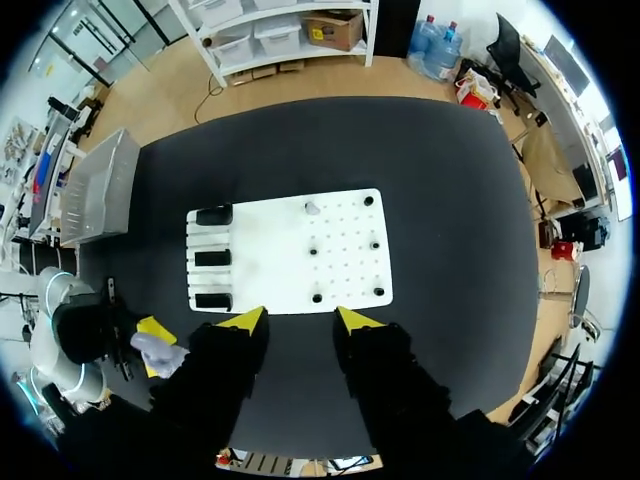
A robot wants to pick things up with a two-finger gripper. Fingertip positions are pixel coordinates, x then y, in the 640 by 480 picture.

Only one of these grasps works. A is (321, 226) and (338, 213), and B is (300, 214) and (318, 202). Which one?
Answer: B

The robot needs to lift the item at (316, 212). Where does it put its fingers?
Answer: [[303, 221], [322, 204]]

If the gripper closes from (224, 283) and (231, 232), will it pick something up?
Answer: Yes

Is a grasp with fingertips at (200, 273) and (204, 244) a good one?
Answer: Yes

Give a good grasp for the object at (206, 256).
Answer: [[216, 244], [217, 273]]

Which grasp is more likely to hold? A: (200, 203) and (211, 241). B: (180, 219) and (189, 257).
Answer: A

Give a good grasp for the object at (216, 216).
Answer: [[218, 233], [220, 201]]

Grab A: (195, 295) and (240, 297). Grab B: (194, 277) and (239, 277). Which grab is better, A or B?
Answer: A

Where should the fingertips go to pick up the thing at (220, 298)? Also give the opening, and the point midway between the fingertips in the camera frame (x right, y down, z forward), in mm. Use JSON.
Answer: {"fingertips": [[215, 285], [218, 313]], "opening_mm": 42, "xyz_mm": [-129, 95, 272]}

